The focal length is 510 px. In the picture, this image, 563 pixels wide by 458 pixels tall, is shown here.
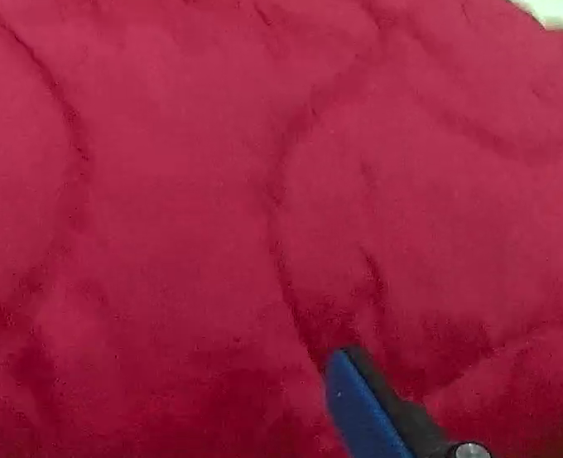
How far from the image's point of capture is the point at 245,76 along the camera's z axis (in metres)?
0.201

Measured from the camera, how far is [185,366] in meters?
0.135

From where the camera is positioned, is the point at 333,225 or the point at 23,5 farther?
the point at 23,5

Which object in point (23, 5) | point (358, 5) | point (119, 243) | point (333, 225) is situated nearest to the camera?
point (119, 243)

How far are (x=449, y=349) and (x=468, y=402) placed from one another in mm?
20

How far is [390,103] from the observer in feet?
0.700

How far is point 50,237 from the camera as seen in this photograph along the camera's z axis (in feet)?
0.446

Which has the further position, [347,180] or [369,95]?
[369,95]

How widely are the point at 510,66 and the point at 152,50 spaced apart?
21.3 centimetres

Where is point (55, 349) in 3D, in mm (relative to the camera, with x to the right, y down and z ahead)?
(-59, 33, 125)

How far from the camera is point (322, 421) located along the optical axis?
5.72 inches

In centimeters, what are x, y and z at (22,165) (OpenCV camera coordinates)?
(-8.1, -2.0, 14.6)

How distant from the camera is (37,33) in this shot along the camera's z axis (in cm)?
18.7

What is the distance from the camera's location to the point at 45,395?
0.121 m

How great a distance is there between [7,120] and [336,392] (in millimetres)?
137

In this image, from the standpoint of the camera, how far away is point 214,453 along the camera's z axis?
13.5 cm

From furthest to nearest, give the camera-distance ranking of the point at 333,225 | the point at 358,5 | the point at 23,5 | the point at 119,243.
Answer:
the point at 358,5 → the point at 23,5 → the point at 333,225 → the point at 119,243

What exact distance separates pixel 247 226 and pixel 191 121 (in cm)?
4.6

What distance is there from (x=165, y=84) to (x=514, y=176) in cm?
15.4

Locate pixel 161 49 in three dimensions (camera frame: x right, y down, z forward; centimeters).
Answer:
(-4.8, -7.5, 20.0)

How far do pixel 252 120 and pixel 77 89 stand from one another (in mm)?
65

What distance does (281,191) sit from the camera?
0.550ft

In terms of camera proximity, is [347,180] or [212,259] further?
[347,180]
